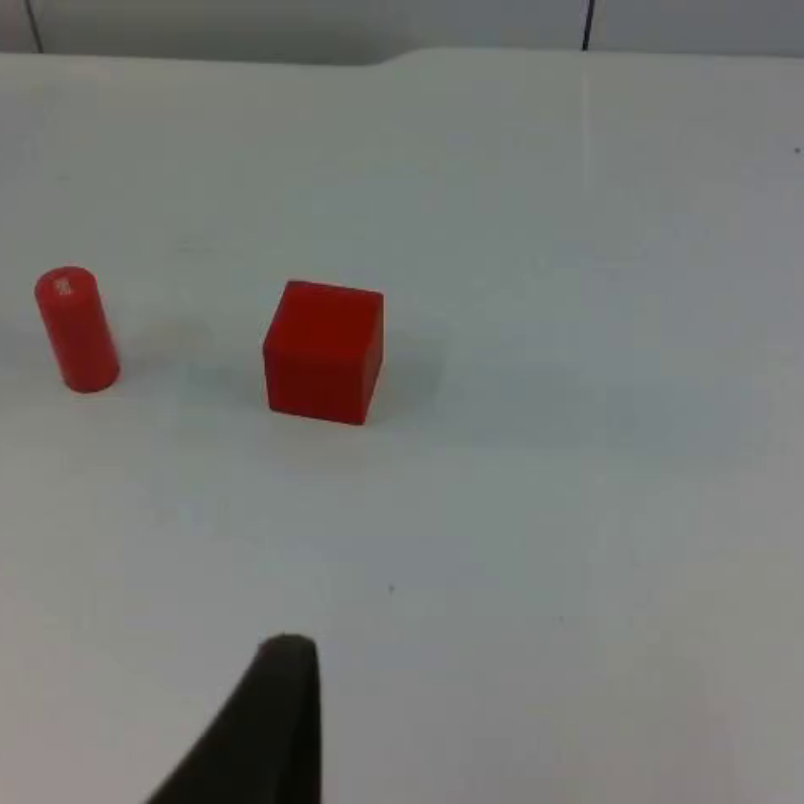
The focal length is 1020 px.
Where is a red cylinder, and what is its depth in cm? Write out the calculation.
Position in the image: (69, 300)
Edges: (58, 268), (98, 389)
Apparent span = √((98 − 58)² + (389 − 268)²) = 127 px
Real span ≈ 6.5 cm
Depth = focal length × real span ÷ apparent span = 1020 × 6.5 ÷ 127 = 52.2 cm
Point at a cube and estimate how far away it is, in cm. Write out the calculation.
Position in the image: (325, 334)
Edges: (312, 417), (333, 287)
Apparent span = √((333 − 312)² + (417 − 287)²) = 132 px
Real span ≈ 6.5 cm
Depth = focal length × real span ÷ apparent span = 1020 × 6.5 ÷ 132 = 50.2 cm
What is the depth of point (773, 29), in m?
0.721
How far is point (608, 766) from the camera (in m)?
0.393
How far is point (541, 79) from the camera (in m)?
0.707
